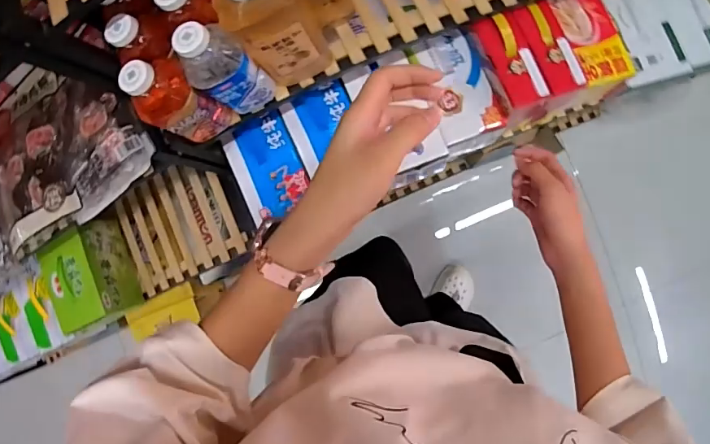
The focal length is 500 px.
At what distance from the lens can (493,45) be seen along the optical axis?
73.5 centimetres

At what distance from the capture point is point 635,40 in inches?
32.26

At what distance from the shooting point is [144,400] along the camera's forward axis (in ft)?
1.024

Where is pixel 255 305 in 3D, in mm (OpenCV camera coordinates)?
(-74, 61, 360)

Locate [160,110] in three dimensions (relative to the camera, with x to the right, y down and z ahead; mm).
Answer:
(-240, -147, 581)

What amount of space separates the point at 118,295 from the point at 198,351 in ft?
2.466

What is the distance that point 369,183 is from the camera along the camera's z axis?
31.1 centimetres

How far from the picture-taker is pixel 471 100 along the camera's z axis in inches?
31.92

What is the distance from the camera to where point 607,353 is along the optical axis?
16.92 inches

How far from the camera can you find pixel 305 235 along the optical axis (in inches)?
12.76

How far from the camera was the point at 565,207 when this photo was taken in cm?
46.3

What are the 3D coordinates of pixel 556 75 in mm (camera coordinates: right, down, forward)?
(312, -242, 723)

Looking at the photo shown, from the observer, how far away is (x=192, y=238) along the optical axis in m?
1.088
